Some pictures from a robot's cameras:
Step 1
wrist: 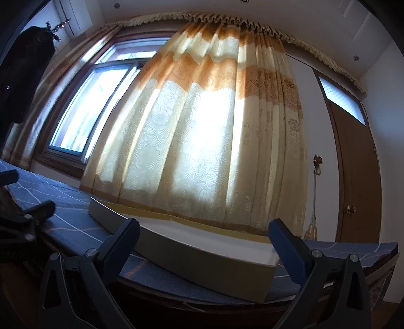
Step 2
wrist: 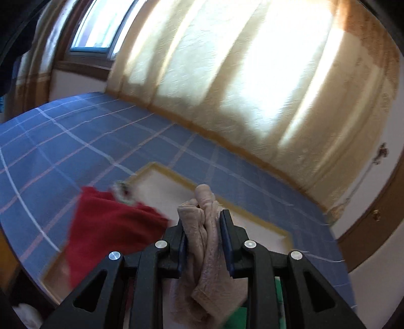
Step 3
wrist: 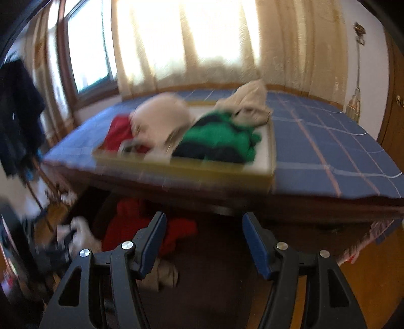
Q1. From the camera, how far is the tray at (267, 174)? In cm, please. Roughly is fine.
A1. Estimated at 15 cm.

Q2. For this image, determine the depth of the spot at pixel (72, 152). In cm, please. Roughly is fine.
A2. I'd estimate 33 cm.

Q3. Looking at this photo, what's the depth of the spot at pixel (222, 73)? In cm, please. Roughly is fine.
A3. Depth: 56 cm.

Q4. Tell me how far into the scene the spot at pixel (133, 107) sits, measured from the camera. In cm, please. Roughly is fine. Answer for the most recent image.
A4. 57 cm, roughly.

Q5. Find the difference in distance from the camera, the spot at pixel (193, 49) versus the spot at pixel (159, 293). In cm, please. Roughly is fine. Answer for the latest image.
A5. I'd say 29 cm.

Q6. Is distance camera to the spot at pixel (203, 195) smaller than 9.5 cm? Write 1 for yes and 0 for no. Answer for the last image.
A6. 0

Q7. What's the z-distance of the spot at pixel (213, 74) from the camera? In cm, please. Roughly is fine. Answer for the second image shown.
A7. Roughly 42 cm from the viewpoint.

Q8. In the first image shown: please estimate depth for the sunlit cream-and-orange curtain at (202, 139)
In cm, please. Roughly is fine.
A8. Its depth is about 71 cm.

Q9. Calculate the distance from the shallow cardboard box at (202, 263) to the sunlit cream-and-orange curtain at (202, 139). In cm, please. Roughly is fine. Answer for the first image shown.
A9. I'd say 64 cm.

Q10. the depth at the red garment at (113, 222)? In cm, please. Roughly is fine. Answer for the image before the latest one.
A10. Roughly 12 cm from the viewpoint.

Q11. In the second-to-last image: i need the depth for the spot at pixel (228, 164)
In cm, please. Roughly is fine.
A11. Maybe 46 cm.

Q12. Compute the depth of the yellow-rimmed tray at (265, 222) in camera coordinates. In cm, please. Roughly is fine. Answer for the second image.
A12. Somewhere near 28 cm.

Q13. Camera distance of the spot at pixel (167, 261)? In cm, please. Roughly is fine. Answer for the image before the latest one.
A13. 7 cm from the camera.

